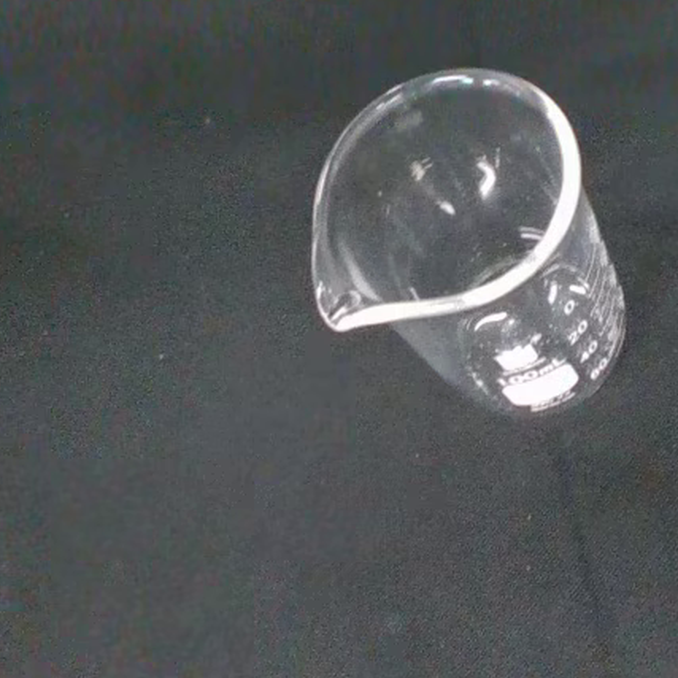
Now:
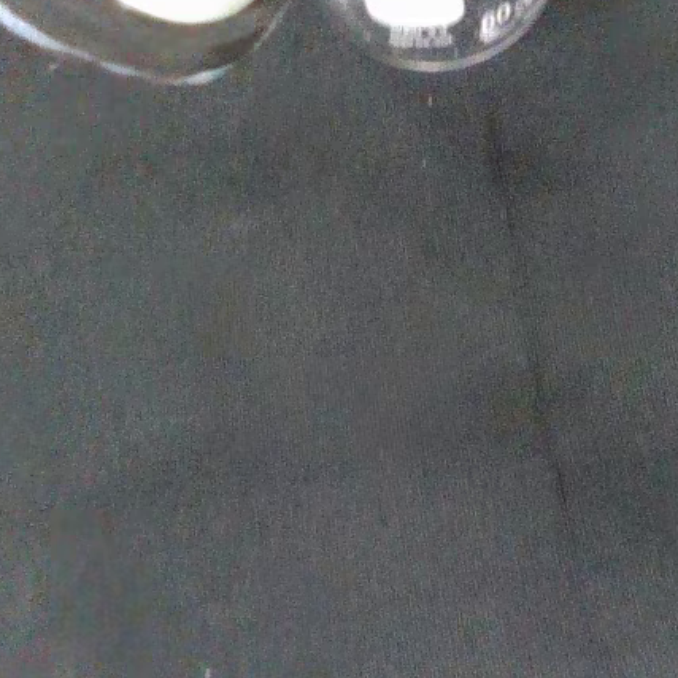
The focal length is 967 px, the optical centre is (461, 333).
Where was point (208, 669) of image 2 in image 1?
out of view
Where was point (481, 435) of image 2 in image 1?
out of view
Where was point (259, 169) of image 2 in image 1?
[409, 562]
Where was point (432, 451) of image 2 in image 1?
out of view
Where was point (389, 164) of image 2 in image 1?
[505, 555]
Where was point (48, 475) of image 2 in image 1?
out of view
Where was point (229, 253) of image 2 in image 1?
[390, 634]
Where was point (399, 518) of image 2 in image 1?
out of view
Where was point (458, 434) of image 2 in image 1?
out of view
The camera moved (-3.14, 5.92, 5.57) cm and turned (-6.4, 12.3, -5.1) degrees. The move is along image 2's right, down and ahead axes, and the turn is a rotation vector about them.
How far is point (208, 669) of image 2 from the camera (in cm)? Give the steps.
In image 1: out of view, so can't triangulate
Depth by eye ≈ 16.3 cm
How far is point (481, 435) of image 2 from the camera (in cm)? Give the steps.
In image 1: out of view, so can't triangulate
Depth by eye ≈ 17.1 cm
